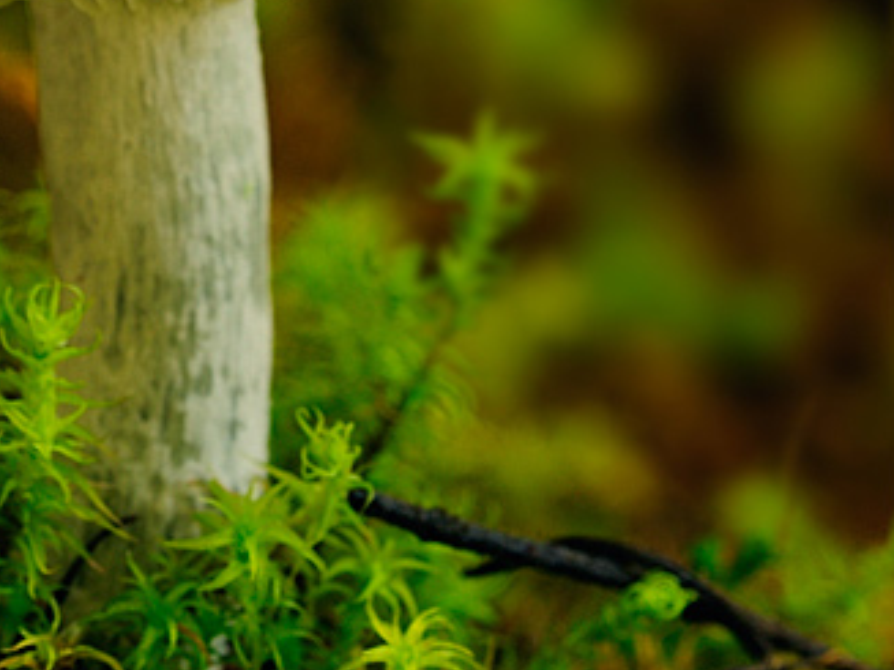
Please work out how wide the mushroom stem at (165, 239) is. Answer in mm.
Around 10 millimeters.
